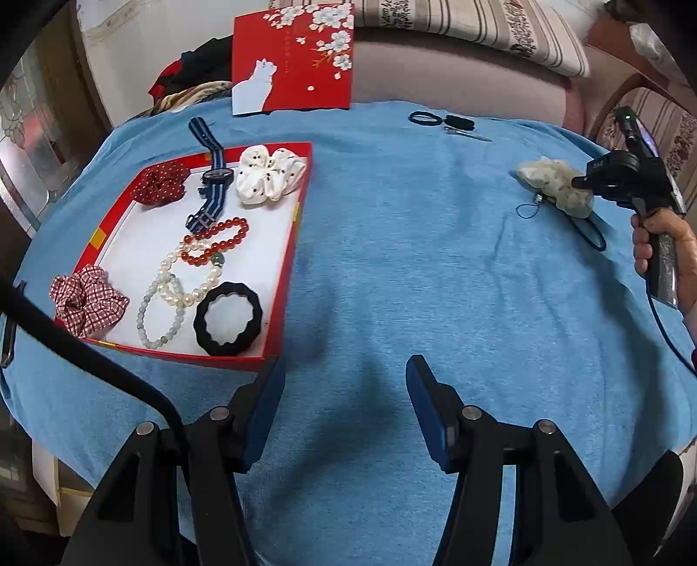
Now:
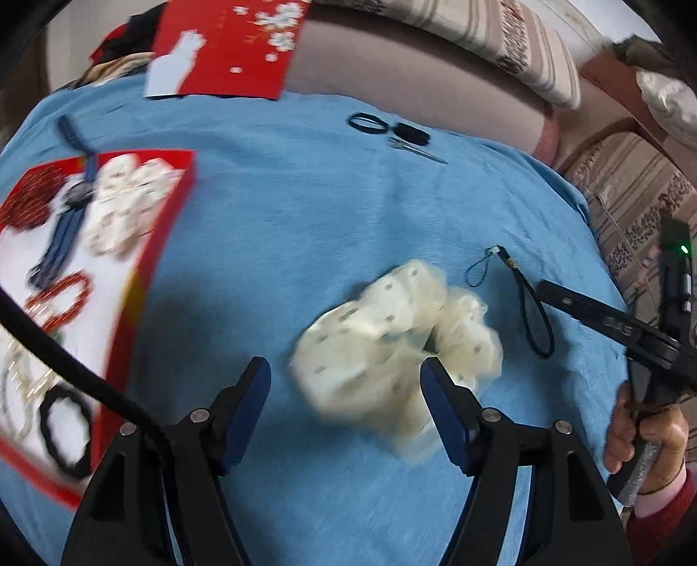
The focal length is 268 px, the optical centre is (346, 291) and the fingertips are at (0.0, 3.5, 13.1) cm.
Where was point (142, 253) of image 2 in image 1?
[298, 199]
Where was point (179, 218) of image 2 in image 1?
[309, 185]
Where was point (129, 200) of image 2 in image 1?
[283, 165]
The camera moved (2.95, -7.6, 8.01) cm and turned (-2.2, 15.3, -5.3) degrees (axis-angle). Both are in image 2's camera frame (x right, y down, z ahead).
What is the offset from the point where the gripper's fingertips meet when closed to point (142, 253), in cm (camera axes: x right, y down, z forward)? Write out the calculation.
In image 1: (298, 199)
Lens distortion: too large to triangulate
Estimated depth: about 12.1 cm
Right of the camera: about -11.8 cm
Down from the camera: about -2.2 cm
Offset = (right, down, depth) - fingertips = (-11.8, -2.2, 12.1) - (0.0, 3.5, 13.1) = (-11.8, -5.7, -1.0) cm
Between the fingers? no
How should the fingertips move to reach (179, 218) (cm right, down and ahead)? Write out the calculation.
In image 1: (309, 185)
Lens distortion: too large to triangulate
Estimated depth: about 17.0 cm
Right of the camera: about -12.8 cm
Down from the camera: about -5.6 cm
Offset = (right, down, depth) - fingertips = (-12.8, -5.6, 17.0) - (0.0, 3.5, 13.1) = (-12.8, -9.1, 3.9) cm
Between the fingers? no
